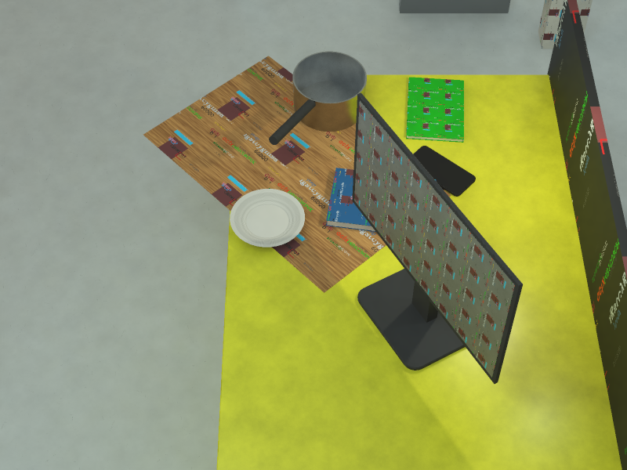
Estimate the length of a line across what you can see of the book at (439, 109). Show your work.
Real span: about 13.0 cm
Edge pixels: (408, 108), (463, 110)
Apparent span = sqrt((463 - 408)^2 + (110 - 108)^2) = 55 px
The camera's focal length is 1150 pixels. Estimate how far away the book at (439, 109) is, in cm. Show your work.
Depth = focal length * real span / apparent span = 1150 * 13.0 / 55 = 271.8 cm
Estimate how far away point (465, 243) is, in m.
1.993
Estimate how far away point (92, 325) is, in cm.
308.1
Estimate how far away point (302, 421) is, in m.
2.197
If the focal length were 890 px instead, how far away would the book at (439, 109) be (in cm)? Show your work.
Depth = focal length * real span / apparent span = 890 * 13.0 / 55 = 210.4 cm
